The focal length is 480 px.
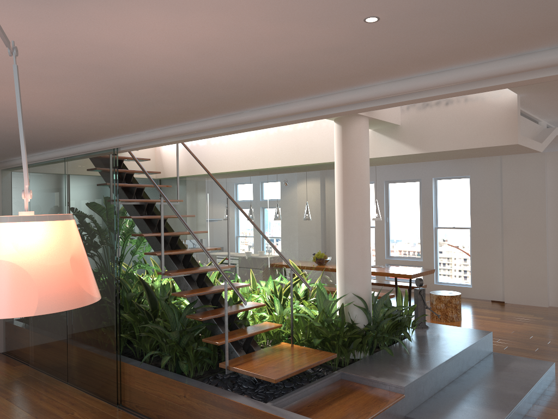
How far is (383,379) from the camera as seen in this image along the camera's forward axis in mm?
3805

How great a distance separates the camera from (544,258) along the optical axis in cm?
828

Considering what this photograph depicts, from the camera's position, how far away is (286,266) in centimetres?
621

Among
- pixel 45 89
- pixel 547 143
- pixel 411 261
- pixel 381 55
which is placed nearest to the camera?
pixel 381 55

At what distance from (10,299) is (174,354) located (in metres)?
3.05

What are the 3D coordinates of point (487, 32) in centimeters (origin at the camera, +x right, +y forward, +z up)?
(76, 177, 65)

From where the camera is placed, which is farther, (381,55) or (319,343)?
(319,343)

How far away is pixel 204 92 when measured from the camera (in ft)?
8.49

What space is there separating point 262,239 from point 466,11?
200 inches

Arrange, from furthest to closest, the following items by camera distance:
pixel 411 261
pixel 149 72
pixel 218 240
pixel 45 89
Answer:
pixel 411 261 > pixel 218 240 > pixel 45 89 > pixel 149 72

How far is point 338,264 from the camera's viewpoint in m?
4.56

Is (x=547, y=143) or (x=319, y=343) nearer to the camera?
(x=319, y=343)

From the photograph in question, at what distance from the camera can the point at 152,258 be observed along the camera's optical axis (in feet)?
24.4

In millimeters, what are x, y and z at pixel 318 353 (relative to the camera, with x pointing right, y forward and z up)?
(324, 3967, -1183)

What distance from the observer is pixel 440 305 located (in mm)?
7338

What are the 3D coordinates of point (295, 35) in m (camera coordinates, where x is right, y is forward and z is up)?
(0.06, 1.77, 0.64)

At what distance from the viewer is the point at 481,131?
176 inches

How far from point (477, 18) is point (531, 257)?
25.8ft

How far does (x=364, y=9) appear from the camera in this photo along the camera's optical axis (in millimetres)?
1548

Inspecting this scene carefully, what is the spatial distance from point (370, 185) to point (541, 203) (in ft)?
11.5

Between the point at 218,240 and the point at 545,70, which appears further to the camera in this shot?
the point at 218,240

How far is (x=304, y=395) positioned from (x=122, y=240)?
129 inches

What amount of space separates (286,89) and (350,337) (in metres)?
2.47
